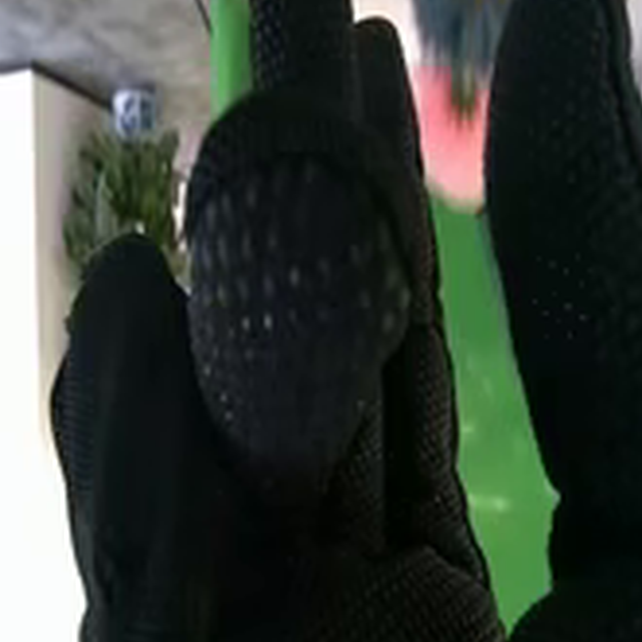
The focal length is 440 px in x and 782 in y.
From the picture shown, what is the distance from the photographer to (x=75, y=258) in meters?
2.59

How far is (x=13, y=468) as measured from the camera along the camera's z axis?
2.38 metres

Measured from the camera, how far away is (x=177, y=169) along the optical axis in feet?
8.96

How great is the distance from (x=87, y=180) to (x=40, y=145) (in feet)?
0.96

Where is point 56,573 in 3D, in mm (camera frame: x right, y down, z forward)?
(-1510, 812, 2389)

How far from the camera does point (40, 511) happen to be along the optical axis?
93.77 inches

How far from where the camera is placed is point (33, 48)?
210.3cm

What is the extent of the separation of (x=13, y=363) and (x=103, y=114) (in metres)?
1.00

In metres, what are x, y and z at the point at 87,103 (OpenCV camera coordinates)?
(-1.473, -0.774, 2.631)

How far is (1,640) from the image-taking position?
2.38 meters

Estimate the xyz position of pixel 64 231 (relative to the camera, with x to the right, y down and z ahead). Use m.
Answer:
(-1.563, -0.306, 2.535)

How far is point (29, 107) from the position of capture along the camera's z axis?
2.33 m

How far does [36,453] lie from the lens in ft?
7.80

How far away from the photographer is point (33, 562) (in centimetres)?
238.3
